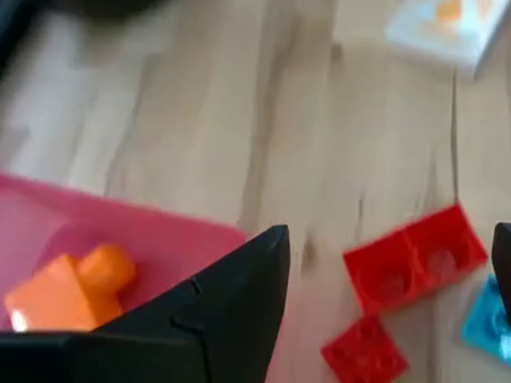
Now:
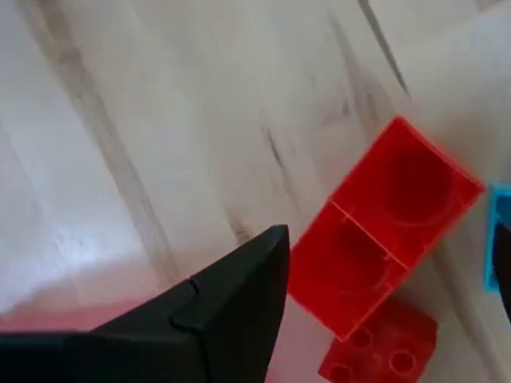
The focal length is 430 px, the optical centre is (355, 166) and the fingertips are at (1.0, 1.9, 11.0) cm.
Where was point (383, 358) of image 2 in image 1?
[374, 354]
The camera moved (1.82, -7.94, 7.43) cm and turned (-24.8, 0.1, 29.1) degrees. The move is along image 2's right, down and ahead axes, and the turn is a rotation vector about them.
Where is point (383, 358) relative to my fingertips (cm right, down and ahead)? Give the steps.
Same point in image 1: (374, 354)
Lens distortion: small
With the camera's turn undone = (374, 354) rotated by (24.8, -0.1, -29.1) degrees = (409, 135)
Shift in y = 135 - 358 = -223 px
Pixels from centre = 135 - 166 = -31 px
Depth = (focal length * move down - pixels from centre * move ahead) / shift = (430 * (-7.94) - (-31) * 7.43) / (-223) = (-3414.2 - (-230.33)) / (-223) = -3183.87 / (-223) = 14.3 cm
Right of the camera = (x - centre x) * depth / focal length = (383 - 355) * 14.3 / 430 = 0.9 cm
Down from the camera = (y - centre y) * depth / focal length = (358 - 166) * 14.3 / 430 = 6.4 cm
From the fingertips = (right, down, depth) - fingertips = (0.9, 6.4, 14.3) - (1.0, 1.9, 11.0) = (-0.1, 4.5, 3.3) cm
Between the fingers? no
